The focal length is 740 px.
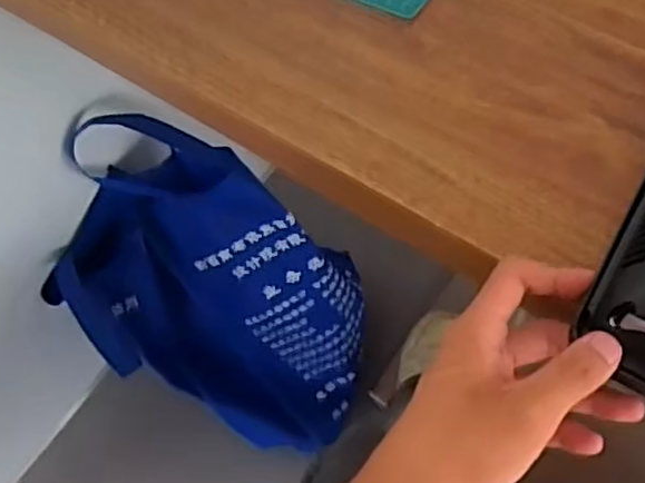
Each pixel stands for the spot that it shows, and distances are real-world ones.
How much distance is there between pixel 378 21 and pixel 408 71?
0.04m

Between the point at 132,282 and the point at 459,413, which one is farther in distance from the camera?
the point at 132,282

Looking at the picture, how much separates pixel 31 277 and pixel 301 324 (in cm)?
31.9

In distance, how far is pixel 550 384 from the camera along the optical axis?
1.015 feet

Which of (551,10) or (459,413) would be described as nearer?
(459,413)

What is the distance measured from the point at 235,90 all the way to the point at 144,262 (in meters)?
0.50

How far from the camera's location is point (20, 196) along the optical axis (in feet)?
2.59

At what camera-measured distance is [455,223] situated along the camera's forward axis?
387 mm

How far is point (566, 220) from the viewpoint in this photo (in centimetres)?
38.2

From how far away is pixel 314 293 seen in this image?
0.91m

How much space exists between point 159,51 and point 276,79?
76 millimetres

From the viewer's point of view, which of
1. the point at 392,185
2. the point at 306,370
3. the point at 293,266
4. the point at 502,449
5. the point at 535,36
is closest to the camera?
the point at 502,449

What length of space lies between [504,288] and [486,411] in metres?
0.06

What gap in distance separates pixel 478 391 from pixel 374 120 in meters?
0.18

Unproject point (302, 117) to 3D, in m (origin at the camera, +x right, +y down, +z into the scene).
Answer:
(-0.011, -0.072, 0.429)

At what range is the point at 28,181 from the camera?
0.80 metres

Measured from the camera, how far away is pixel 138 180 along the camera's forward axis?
831 millimetres

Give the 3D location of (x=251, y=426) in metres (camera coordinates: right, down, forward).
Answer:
(-0.096, 0.251, 1.009)

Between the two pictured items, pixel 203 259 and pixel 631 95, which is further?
pixel 203 259

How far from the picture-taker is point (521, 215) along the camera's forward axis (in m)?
0.39

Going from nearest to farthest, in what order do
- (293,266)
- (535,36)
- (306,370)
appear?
(535,36), (293,266), (306,370)

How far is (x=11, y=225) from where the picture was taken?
30.89 inches

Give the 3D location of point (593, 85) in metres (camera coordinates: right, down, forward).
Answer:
(0.161, -0.093, 0.431)
